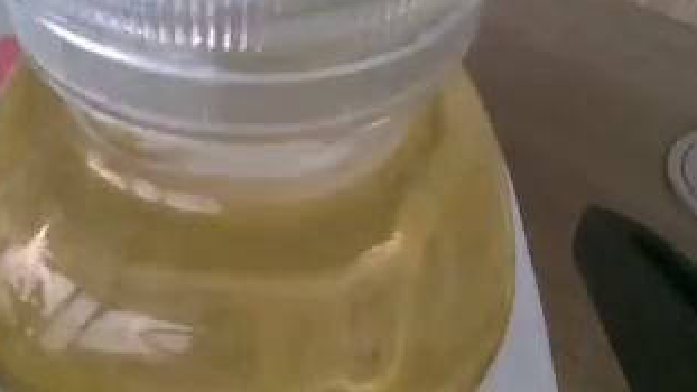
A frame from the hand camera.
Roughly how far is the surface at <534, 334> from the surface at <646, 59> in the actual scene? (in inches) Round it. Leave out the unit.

9

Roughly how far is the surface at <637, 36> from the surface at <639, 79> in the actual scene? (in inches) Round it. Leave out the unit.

1

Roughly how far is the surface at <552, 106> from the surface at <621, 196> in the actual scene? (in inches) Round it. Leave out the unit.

2

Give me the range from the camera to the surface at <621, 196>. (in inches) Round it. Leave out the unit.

12

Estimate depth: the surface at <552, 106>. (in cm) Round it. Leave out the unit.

34

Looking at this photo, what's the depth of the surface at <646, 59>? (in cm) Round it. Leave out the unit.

37

